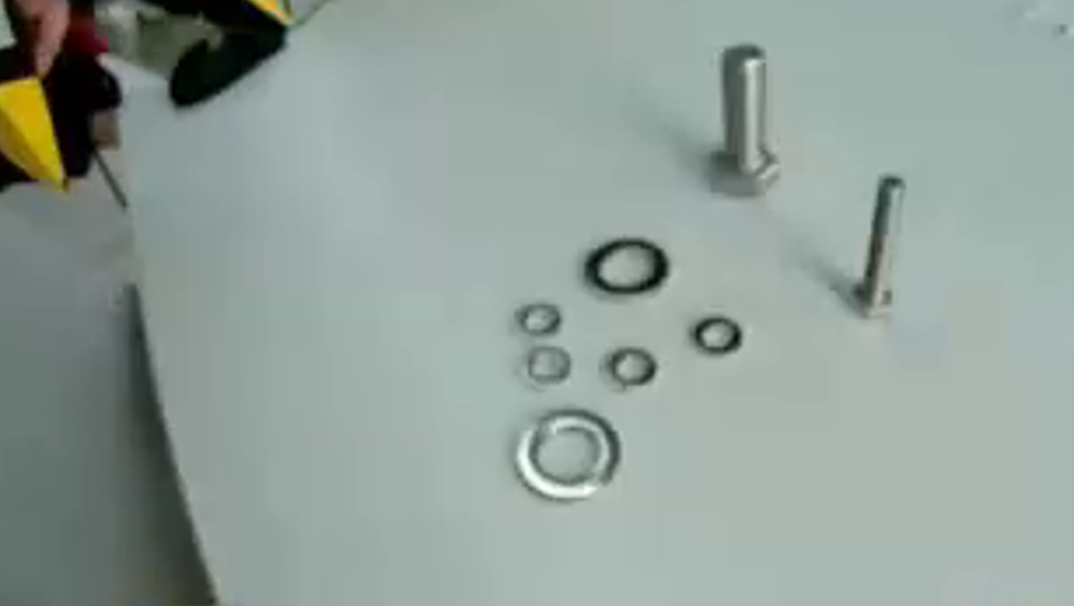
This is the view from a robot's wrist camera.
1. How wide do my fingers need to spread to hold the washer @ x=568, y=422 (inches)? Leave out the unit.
1.3
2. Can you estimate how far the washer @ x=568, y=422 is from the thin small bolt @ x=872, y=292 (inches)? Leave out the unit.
4.8
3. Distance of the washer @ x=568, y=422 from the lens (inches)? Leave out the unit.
10.0
